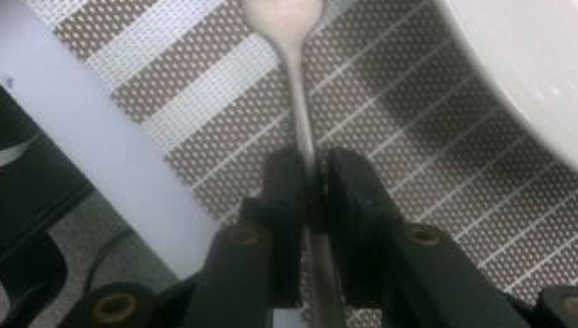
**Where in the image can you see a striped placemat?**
[201, 107]

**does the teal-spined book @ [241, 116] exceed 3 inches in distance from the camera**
I don't see the teal-spined book anywhere in the frame.

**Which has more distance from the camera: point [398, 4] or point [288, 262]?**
Point [398, 4].

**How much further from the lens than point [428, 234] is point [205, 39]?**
About 1.3 inches.

